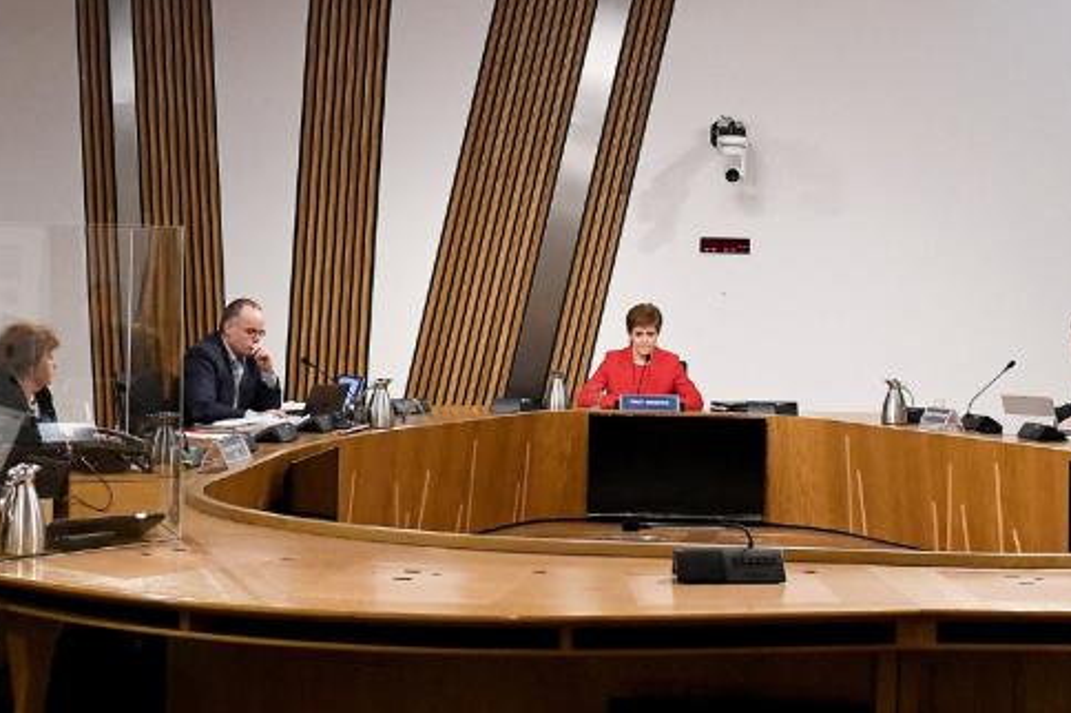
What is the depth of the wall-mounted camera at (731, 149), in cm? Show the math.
Edges: (729, 116), (729, 183)
Physical size ≈ 36.6 cm
Size in pixels = 183 − 116 = 67 px
Focal length ≈ 1920 px
Distance = focal length × physical size ÷ size in pixels = 1920 × 36.6 ÷ 67 = 1048.8 cm
